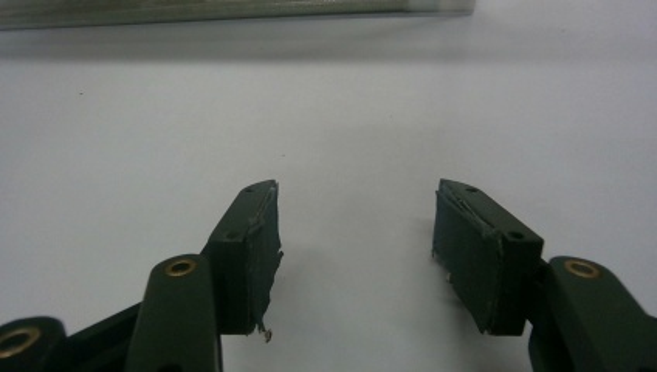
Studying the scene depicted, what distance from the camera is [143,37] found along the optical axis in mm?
240

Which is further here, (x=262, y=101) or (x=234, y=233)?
(x=262, y=101)

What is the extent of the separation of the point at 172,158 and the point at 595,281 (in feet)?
0.546

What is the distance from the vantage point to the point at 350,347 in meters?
0.104

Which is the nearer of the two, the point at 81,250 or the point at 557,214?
the point at 557,214

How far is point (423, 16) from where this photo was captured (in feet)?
0.599

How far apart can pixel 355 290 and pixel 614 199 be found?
0.091 m

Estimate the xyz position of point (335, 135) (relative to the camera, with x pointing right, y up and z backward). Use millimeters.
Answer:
(3, 22, -151)

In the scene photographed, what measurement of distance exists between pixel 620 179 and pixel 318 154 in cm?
10.9

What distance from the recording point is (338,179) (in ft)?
0.453

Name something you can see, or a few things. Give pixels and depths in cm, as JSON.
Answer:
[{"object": "mat", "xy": [310, 101], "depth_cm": 16.6}]

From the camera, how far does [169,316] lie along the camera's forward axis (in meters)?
0.055

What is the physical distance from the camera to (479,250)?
0.072 m

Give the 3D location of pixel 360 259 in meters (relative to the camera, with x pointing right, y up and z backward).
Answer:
(0.011, -0.026, -0.118)

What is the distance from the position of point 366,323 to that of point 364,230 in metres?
0.032

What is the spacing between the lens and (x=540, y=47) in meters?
0.152

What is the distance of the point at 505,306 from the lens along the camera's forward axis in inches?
2.67

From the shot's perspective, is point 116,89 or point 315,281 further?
point 116,89
